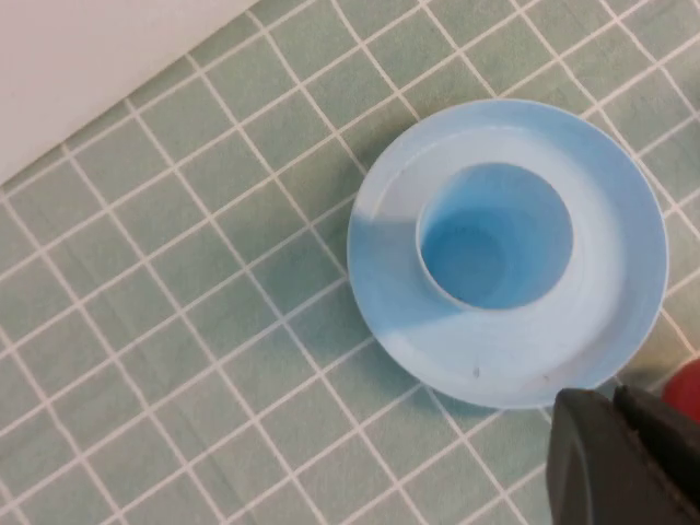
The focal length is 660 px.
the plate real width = 0.198 meters
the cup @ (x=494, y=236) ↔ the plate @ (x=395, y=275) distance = 0.068 meters
